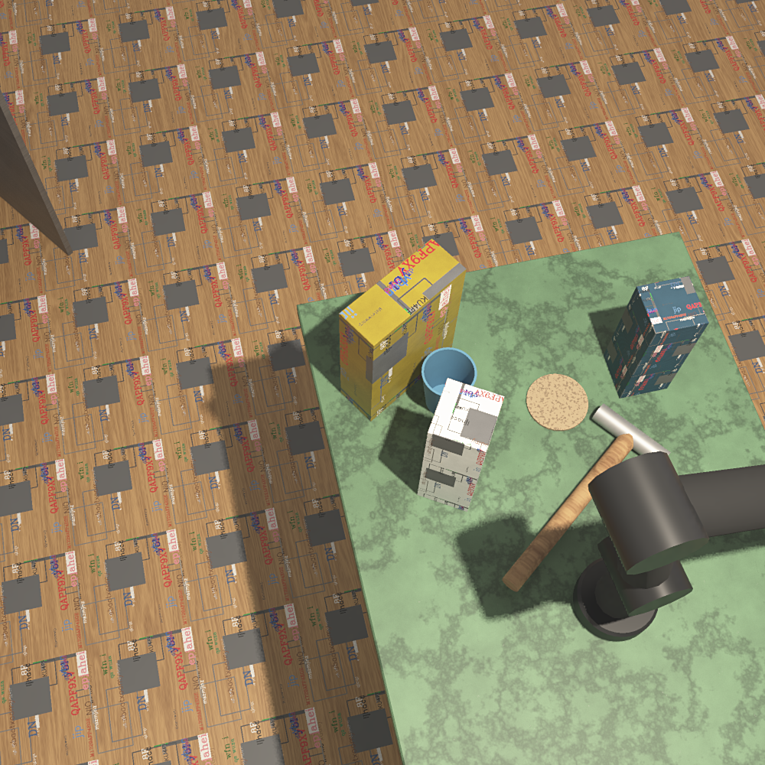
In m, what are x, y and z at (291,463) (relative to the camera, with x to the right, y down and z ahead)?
(-0.199, 0.177, 2.230)

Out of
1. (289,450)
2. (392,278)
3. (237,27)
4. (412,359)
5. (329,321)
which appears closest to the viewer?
(392,278)

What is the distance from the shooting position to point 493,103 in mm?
2682

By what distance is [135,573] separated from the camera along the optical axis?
6.944ft

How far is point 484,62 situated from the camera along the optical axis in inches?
107.98

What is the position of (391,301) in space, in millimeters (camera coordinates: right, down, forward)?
(11, -97, 1234)

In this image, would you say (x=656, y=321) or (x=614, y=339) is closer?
(x=656, y=321)

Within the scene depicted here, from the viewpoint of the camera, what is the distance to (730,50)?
2785 millimetres

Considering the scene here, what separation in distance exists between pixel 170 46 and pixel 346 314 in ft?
5.897

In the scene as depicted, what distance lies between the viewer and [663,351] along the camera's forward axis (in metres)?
1.319

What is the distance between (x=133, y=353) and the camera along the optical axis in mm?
2337

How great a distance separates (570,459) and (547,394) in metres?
0.099

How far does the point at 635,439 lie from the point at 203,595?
42.16 inches

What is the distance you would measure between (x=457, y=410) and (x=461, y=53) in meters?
1.819

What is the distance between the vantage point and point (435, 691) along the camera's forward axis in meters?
1.254

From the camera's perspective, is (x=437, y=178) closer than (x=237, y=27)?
Yes

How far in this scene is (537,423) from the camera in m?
1.414

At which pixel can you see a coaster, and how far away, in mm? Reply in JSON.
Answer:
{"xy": [557, 402], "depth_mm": 1424}
